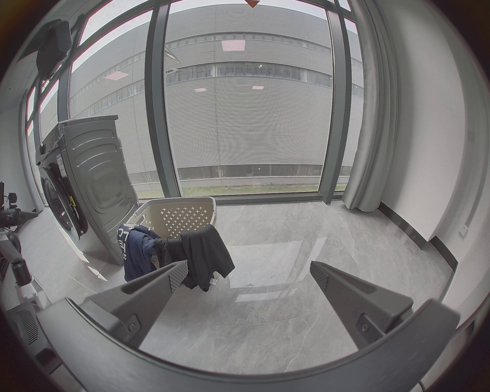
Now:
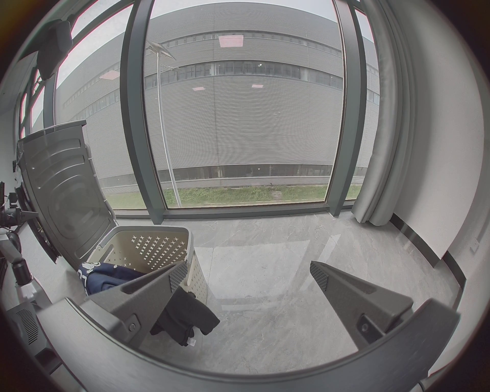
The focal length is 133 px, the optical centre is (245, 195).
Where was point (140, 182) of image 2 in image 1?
[161, 174]
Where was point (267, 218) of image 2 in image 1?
[268, 204]
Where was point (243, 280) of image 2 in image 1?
[249, 248]
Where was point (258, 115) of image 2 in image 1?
[260, 118]
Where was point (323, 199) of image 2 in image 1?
[316, 189]
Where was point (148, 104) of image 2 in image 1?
[168, 106]
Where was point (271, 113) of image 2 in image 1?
[271, 116]
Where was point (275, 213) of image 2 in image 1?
[275, 200]
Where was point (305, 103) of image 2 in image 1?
[299, 108]
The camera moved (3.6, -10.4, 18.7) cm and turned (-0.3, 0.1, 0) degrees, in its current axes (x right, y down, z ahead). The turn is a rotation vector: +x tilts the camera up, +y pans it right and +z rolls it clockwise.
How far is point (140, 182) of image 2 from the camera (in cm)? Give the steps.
Same point in image 1: (161, 174)
Lens distortion: too large to triangulate
Estimated depth ≈ 76.0 cm
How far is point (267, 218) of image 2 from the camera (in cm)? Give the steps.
Same point in image 1: (268, 204)
Lens distortion: small
With the camera's turn undone = (268, 204) rotated by (0.3, -0.1, 0) degrees = (268, 203)
Parallax in y = 203 − 218 = -15 px
Pixels from centre = 203 − 195 = 8 px
Depth = (focal length × move down − pixels from centre × move ahead) / parallax = (133 × (-10.4) − 8 × 18.7) / (-15) = (-1383.2 − 149.6) / (-15) = -1532.8 / (-15) = 102.2 cm
